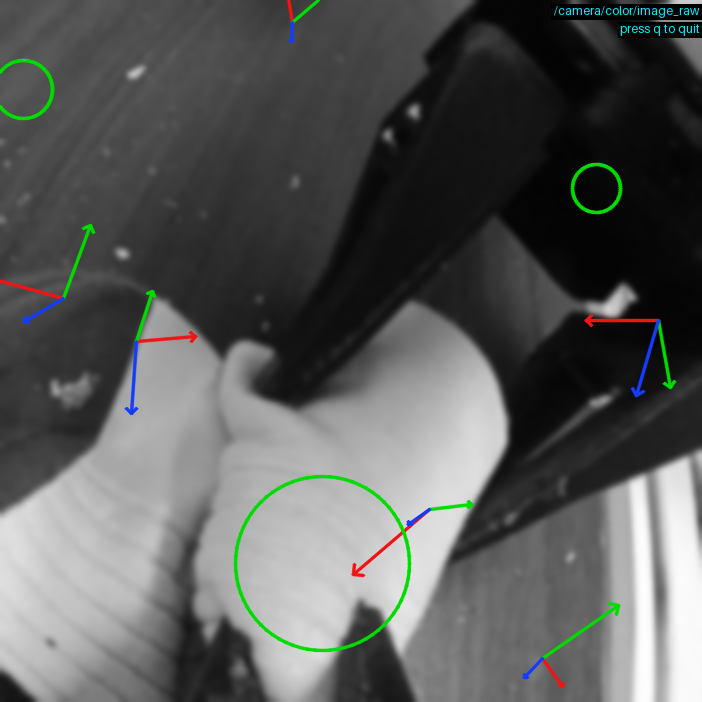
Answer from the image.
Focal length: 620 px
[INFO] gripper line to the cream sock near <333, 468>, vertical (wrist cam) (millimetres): 25 up
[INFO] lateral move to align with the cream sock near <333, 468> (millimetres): 5 to the right
